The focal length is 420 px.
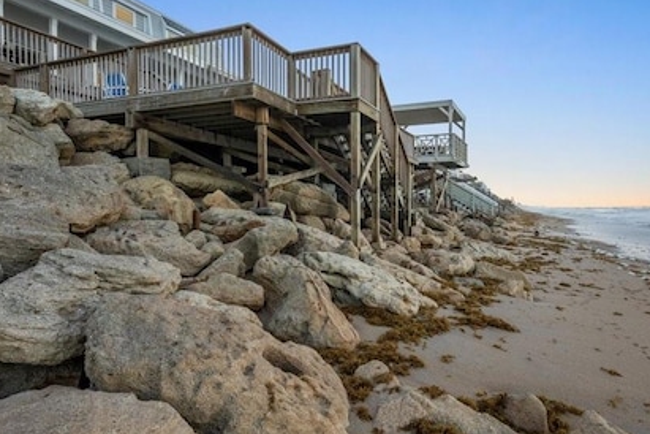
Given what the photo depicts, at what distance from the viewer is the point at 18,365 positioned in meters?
3.68

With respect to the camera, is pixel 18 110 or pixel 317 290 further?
pixel 18 110

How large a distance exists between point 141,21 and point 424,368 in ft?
79.8

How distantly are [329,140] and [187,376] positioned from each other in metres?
10.9

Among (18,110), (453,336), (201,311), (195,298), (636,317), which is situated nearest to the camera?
(201,311)

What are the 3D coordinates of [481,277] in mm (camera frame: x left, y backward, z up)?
(-3413, -8818, -1317)

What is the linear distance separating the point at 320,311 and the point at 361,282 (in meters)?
1.45

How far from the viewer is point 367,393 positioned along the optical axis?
3.86m

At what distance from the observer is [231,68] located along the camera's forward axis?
30.1 ft

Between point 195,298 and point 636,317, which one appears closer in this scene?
point 195,298

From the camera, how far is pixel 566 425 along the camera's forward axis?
332cm

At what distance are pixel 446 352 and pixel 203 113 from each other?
25.7 feet

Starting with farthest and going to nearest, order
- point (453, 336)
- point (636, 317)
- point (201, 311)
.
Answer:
1. point (636, 317)
2. point (453, 336)
3. point (201, 311)

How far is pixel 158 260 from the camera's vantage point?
17.0 ft

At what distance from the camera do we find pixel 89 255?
14.8 feet

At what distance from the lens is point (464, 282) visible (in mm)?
8379

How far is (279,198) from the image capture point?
423 inches

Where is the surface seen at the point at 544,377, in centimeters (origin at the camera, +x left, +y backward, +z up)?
(-245, -444, -178)

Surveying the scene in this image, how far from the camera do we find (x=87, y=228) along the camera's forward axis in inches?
231

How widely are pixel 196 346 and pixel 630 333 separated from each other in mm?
6080

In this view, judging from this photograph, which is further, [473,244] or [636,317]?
[473,244]

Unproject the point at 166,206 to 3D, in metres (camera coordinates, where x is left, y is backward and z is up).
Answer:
(2.61, -7.52, 0.17)

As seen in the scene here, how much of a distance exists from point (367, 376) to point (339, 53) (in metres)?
7.65
